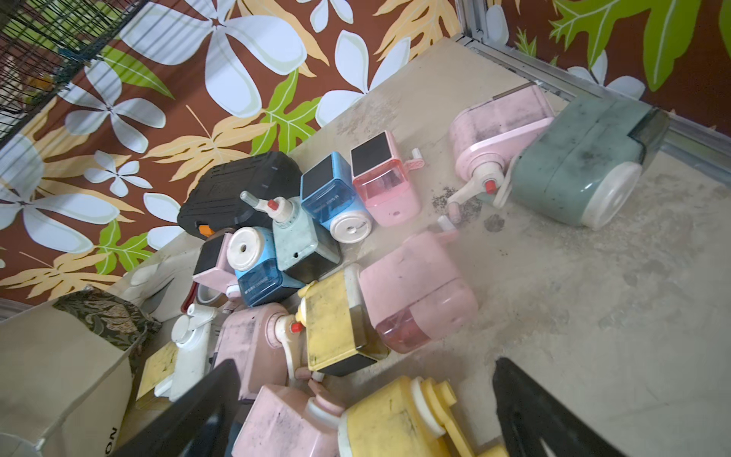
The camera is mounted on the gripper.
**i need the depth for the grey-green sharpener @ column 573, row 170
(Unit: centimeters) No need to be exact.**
18 centimeters

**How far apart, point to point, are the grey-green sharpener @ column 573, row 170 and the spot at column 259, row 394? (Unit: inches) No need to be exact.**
12 inches

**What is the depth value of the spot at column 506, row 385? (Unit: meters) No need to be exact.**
0.09 meters

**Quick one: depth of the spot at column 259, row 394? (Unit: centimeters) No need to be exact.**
22 centimeters

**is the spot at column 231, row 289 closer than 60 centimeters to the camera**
Yes

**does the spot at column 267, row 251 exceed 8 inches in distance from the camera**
Yes

